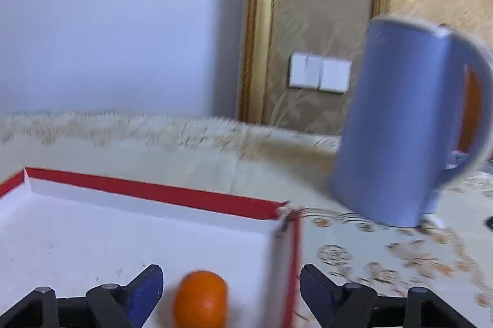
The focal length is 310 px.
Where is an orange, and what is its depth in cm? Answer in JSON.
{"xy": [200, 307], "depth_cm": 17.6}
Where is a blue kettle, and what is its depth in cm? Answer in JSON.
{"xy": [403, 116], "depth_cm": 27.0}
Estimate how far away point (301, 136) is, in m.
0.555
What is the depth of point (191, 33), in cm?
79.0
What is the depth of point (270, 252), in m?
0.263
